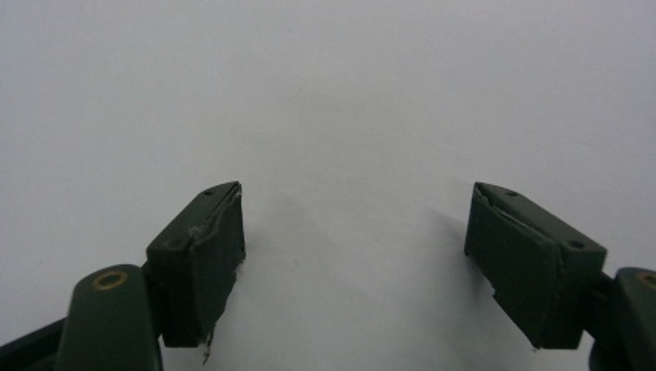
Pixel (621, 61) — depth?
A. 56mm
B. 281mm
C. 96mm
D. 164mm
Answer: D
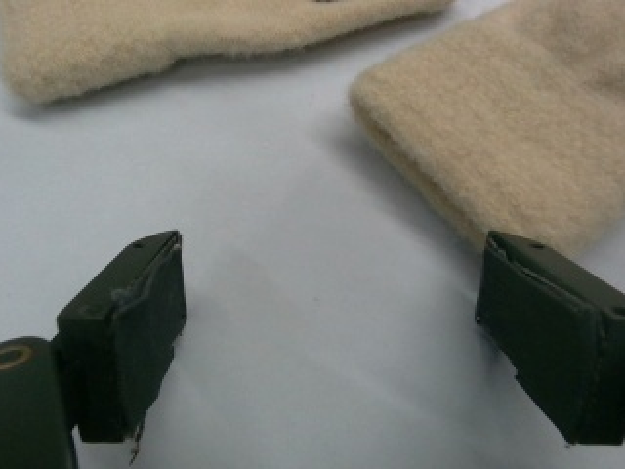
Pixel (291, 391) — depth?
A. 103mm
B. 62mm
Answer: A
